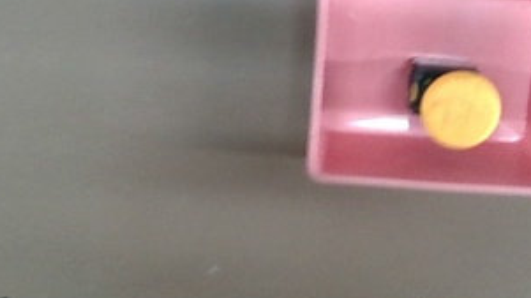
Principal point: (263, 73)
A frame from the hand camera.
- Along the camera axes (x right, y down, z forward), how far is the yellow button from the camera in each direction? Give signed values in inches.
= (3.8, 0.7, 13.3)
